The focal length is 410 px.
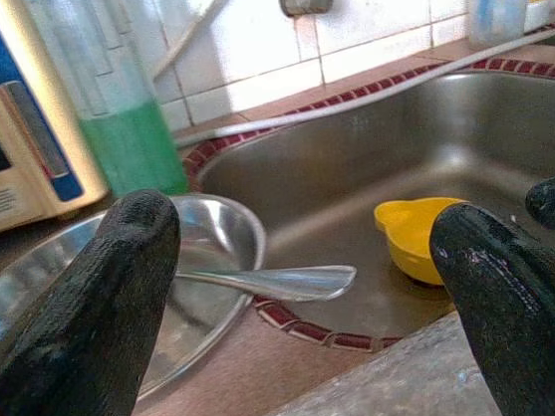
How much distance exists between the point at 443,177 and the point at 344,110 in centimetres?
18.0

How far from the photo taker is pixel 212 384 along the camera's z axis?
0.578 feet

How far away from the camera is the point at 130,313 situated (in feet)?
0.237

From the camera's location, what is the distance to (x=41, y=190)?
0.288 meters

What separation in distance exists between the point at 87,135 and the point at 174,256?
232 millimetres

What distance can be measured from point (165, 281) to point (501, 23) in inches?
22.72

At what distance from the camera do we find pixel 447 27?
1.957ft

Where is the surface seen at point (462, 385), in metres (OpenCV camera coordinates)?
(0.061, 0.059, 0.132)

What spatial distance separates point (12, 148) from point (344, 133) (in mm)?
340

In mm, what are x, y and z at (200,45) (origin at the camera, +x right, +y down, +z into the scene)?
(-89, -190, 461)

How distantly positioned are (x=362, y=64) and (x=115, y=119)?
0.390 meters

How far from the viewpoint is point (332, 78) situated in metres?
0.548

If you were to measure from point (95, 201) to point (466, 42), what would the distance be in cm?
55.6

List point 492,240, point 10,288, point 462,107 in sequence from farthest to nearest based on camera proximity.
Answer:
point 462,107 > point 10,288 > point 492,240

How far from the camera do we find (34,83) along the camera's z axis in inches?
10.25

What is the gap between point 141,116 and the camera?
29.2cm

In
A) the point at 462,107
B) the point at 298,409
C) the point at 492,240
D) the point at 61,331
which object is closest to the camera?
the point at 61,331

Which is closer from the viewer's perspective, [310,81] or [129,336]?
[129,336]

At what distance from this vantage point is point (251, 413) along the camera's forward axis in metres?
0.159

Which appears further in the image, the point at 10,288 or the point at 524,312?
the point at 10,288

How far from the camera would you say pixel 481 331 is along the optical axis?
81mm

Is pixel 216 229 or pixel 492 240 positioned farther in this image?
pixel 216 229

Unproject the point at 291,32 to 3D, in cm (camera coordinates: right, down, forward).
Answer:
(1.8, -22.3, 50.1)
